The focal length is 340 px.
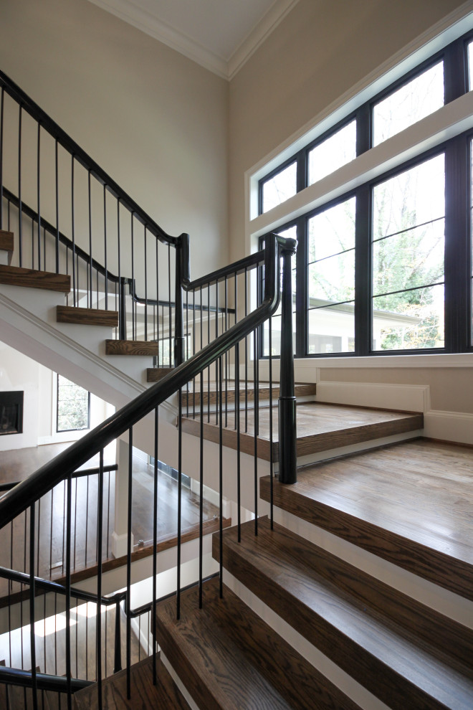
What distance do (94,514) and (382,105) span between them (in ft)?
20.7

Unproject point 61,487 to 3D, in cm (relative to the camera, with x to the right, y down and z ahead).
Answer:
(-322, 243, 622)

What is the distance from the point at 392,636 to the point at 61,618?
6688mm

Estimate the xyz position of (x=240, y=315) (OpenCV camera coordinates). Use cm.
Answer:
(5, -52, 445)

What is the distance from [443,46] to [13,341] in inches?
153

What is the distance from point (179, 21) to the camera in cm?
414

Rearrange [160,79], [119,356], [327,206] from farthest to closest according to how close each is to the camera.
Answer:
[160,79] → [327,206] → [119,356]

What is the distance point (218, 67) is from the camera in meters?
4.63

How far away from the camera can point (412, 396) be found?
2.56 m

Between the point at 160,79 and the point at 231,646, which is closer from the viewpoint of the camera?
the point at 231,646

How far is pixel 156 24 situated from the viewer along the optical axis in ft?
13.6

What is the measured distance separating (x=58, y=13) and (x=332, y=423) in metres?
5.03

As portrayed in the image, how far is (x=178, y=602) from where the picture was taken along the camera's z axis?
1.26m

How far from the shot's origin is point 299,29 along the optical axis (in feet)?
12.1

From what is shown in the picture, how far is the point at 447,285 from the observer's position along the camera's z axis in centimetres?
247

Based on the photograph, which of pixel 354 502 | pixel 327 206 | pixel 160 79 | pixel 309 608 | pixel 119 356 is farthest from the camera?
pixel 160 79

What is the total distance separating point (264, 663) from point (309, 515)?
0.48 metres

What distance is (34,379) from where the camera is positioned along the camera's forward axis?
812 centimetres

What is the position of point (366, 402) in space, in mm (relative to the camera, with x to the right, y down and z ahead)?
(1115, 409, 2902)

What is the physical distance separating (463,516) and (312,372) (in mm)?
2240

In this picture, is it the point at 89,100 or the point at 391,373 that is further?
the point at 89,100

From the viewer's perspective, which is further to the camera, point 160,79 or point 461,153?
point 160,79

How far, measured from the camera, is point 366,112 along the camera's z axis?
3119 mm
